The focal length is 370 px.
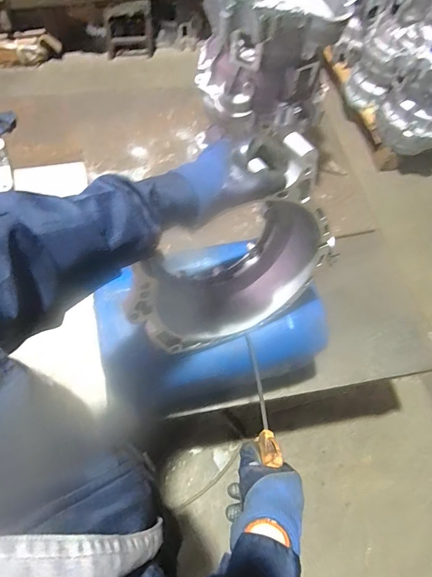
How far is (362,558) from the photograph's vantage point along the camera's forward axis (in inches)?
43.88

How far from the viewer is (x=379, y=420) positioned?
130.7 centimetres

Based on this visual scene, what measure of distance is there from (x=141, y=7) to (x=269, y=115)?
57.97 inches

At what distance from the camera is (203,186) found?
42.5 centimetres

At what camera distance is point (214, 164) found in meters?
0.437

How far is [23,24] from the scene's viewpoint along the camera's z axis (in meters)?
1.944

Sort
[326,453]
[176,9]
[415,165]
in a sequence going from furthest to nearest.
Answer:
[176,9]
[415,165]
[326,453]

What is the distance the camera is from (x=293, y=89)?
0.879 meters

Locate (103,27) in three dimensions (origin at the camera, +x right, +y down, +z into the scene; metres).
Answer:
(-0.622, -1.443, 2.081)

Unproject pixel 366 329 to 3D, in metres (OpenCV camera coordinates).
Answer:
(0.405, 0.111, 1.008)

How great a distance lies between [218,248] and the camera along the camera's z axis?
2.655 feet

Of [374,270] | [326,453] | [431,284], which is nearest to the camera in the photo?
[374,270]

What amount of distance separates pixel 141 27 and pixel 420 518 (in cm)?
250.3

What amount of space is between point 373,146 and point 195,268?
145.2 cm

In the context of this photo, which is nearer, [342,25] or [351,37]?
[342,25]

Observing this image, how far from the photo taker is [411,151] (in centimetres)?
162.6

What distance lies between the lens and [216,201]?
437mm

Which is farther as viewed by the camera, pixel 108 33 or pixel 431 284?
pixel 108 33

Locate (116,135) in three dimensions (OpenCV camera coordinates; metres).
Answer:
(-0.322, -0.495, 1.211)

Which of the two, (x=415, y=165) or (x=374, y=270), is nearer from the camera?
(x=374, y=270)

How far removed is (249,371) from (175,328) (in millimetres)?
191

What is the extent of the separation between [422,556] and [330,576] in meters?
0.278

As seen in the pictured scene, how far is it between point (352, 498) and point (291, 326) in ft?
2.640
